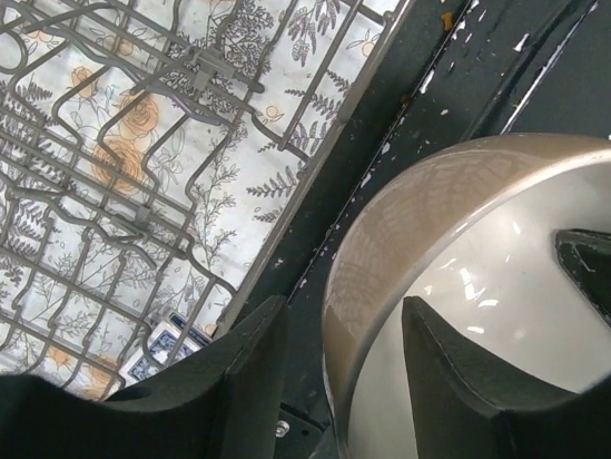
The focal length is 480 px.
[request] How far is the point at column 129, row 74 from me, looking through this camera?
(A) 68.8 cm
(B) 14.9 cm
(C) 32.0 cm
[reply] C
[request] The point at column 351, row 363 further away than the point at column 196, row 323?
(A) No
(B) Yes
[reply] A
[request] How much greater is the camera distance to the point at column 406, row 236 than to the point at column 216, row 387?
(A) 3.1 cm
(B) 6.2 cm
(C) 12.7 cm
(D) 1.5 cm
[reply] A
[request] Quick one: depth of the point at column 194, row 143?
(A) 9.6 cm
(B) 33.3 cm
(C) 17.9 cm
[reply] B
[request] Estimate how far from the lens the point at column 59, row 46 is.
(A) 32.5 cm
(B) 19.7 cm
[reply] A
